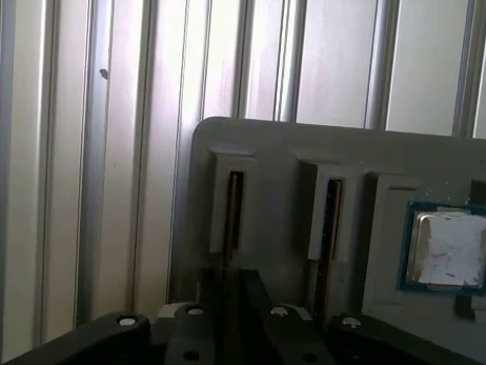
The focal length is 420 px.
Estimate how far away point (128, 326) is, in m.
0.10
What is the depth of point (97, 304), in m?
0.18
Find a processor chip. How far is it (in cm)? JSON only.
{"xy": [447, 238], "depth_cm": 16.2}
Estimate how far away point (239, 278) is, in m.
0.16
